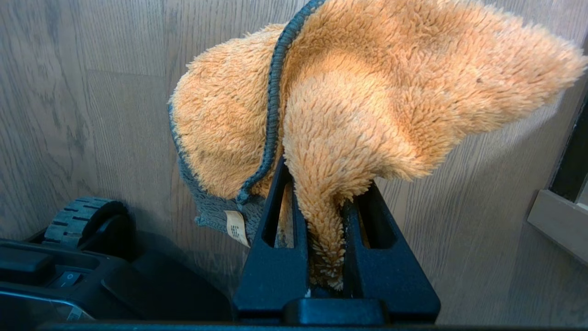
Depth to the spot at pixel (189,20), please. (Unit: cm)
Roughly 43.8 cm.
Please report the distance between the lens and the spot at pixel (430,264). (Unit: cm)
Depth: 54.7 cm.
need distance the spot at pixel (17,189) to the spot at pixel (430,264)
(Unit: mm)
780 mm
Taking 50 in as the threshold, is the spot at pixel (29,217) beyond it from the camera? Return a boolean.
false
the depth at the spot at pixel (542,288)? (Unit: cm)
I'd say 55.6 cm.
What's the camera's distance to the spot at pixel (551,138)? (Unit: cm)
The camera is 47.0 cm from the spot at pixel (551,138).
